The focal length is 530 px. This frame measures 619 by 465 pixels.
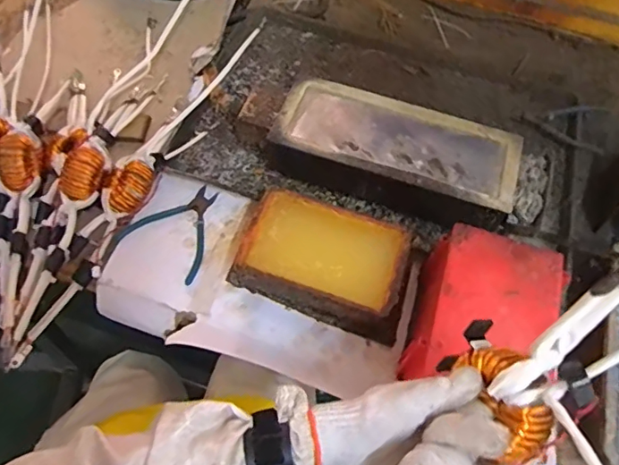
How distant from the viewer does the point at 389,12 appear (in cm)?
104.4

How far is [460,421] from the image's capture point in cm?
35.9

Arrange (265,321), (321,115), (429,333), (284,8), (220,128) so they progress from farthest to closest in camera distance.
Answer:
(284,8) → (220,128) → (321,115) → (265,321) → (429,333)

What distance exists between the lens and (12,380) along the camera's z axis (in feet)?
3.806

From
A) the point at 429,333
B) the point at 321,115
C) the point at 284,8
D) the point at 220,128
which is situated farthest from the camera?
the point at 284,8

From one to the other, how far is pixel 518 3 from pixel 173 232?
82.2 centimetres

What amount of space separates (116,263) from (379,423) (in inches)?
18.05

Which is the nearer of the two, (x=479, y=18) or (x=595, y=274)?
(x=595, y=274)

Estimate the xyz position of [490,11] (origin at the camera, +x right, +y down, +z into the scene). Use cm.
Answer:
(37.0, -45.2, 107.3)

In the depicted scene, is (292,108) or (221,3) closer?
(292,108)

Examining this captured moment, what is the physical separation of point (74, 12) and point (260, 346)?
75.8 centimetres

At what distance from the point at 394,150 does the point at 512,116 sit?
297 mm

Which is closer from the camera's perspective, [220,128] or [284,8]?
[220,128]

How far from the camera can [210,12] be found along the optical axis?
0.914 meters

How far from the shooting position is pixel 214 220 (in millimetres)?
758

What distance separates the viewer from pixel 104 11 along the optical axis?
997 millimetres

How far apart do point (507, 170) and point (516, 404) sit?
0.440 m

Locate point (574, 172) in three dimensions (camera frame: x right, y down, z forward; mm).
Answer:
(420, -96, 833)

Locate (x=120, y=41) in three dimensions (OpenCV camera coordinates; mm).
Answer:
(-347, -350, 964)

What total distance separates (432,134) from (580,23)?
54.5 cm

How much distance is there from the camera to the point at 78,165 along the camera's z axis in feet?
2.326

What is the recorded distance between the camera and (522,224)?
0.701 metres

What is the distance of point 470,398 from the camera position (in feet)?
1.248
